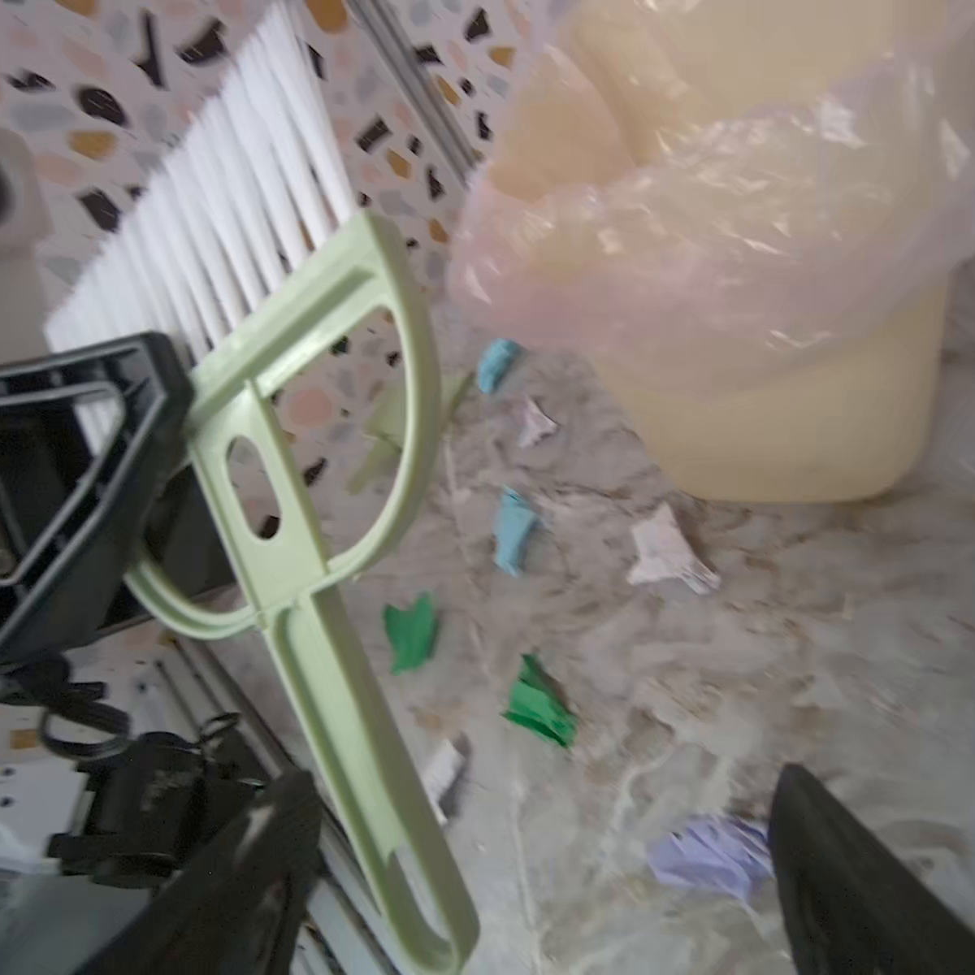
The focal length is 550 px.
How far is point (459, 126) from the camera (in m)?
0.79
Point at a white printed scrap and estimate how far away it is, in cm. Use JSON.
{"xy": [666, 560], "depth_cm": 39.1}
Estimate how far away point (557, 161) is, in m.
0.30
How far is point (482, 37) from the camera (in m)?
0.66
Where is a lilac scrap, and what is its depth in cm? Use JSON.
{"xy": [715, 855], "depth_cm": 31.3}
